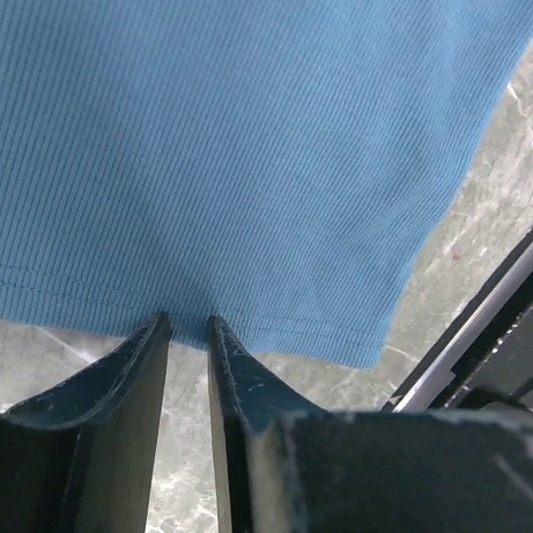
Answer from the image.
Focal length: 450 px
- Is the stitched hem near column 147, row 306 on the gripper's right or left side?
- left
